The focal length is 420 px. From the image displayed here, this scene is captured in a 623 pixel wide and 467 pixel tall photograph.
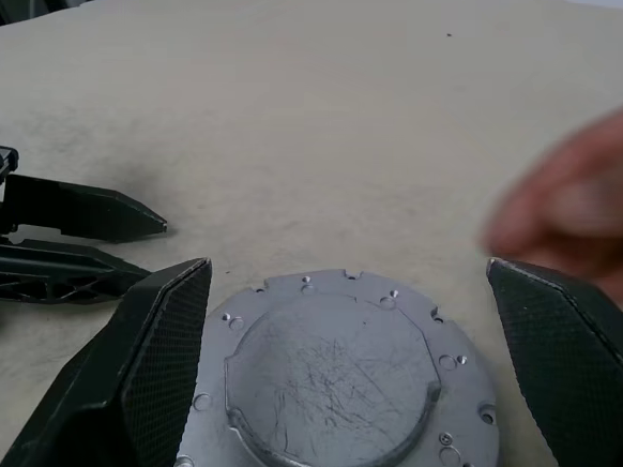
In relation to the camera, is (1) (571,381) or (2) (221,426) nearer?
(1) (571,381)

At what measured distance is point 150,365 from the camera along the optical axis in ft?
0.21

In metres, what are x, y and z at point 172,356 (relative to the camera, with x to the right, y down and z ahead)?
(-0.024, 0.022, 0.074)

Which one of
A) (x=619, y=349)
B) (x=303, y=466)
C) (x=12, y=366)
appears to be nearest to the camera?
(x=619, y=349)

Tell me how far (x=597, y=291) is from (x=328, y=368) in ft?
0.25

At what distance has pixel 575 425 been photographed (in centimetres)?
7.2

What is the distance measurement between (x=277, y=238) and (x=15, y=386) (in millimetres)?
122

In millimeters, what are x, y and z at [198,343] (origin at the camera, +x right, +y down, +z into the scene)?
(-25, 24, 93)

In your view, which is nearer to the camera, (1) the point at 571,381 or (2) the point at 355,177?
(1) the point at 571,381

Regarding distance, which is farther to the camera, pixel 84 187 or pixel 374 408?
pixel 84 187

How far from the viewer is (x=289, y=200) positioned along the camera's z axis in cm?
23.3

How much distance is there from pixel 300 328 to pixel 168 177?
154mm

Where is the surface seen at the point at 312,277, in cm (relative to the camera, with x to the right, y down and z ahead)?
(0.0, 1.7, 16.5)

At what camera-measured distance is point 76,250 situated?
16.6 cm

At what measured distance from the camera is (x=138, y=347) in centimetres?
6.3

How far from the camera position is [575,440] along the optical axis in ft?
0.24

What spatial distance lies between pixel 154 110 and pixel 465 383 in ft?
0.96

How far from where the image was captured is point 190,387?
8.5 centimetres

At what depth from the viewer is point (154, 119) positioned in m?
0.31

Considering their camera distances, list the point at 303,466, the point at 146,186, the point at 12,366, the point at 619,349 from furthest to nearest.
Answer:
the point at 146,186
the point at 12,366
the point at 303,466
the point at 619,349

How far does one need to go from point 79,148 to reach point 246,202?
14.3cm

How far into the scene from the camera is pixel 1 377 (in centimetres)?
15.5

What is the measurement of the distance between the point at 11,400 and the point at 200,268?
0.369 feet
